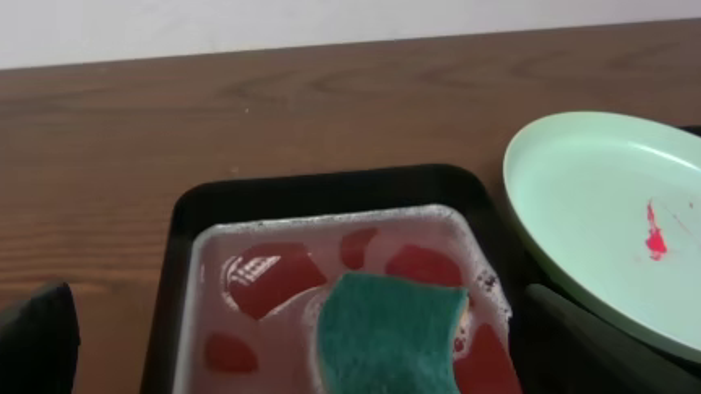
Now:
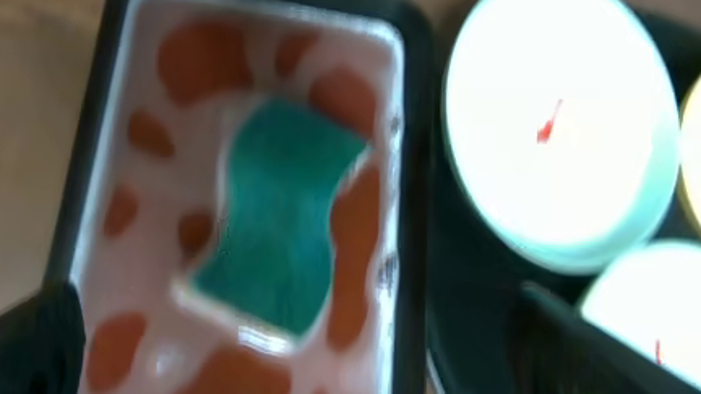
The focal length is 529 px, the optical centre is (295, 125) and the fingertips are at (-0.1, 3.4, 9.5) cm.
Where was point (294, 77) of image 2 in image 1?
[365, 265]
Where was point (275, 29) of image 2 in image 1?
[332, 234]
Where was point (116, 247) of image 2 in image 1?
out of view
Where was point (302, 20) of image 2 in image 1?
[355, 221]
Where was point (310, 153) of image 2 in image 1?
[403, 308]
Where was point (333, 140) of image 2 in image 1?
[423, 294]
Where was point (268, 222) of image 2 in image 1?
[382, 393]
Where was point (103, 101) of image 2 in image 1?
[176, 333]
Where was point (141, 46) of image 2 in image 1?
[208, 276]
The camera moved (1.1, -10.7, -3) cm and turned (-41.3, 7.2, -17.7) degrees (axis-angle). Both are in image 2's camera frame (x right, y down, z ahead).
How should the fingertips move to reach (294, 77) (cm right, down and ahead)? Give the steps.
Same point in image 1: (365, 265)
Lens distortion: small
With the camera's turn undone = (365, 265) rotated by (41.3, -7.2, 17.7) degrees = (314, -126)
Disparity in y = -126 − 77 = -203 px
Pixels from centre = -126 − 125 = -251 px
Depth = (focal length × move down − pixels from centre × move ahead) ÷ disparity = (529 × (-10.7) − (-251) × (-3)) ÷ (-203) = (-5660.3 − 753) ÷ (-203) = -6413.3 ÷ (-203) = 31.6 cm
Right of the camera = (x − centre x) × depth ÷ focal length = (294 − 295) × 31.6 ÷ 529 = -0.1 cm
Down from the camera = (y − centre y) × depth ÷ focal length = (77 − 125) × 31.6 ÷ 529 = -2.9 cm
From the fingertips = (right, down, depth) − fingertips = (-0.1, -2.9, 31.6) − (-0.1, 3.4, 9.5) = (0.0, -6.3, 22.1) cm
Is that point where the fingertips would close? no
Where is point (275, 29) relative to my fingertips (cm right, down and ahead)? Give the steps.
Same point in image 1: (332, 234)
Lens distortion: small
With the camera's turn undone = (332, 234) rotated by (41.3, -7.2, 17.7) degrees = (291, -174)
Disparity in y = -174 − 29 = -203 px
Pixels from centre = -174 − 125 = -299 px
Depth = (focal length × move down − pixels from centre × move ahead) ÷ disparity = (529 × (-10.7) − (-299) × (-3)) ÷ (-203) = (-5660.3 − 897) ÷ (-203) = -6557.3 ÷ (-203) = 32.3 cm
Right of the camera = (x − centre x) × depth ÷ focal length = (275 − 295) × 32.3 ÷ 529 = -1.2 cm
Down from the camera = (y − centre y) × depth ÷ focal length = (29 − 125) × 32.3 ÷ 529 = -5.9 cm
From the fingertips = (right, down, depth) − fingertips = (-1.2, -5.9, 32.3) − (-0.1, 3.4, 9.5) = (-1.1, -9.3, 22.8) cm
Is that point where the fingertips would close? no
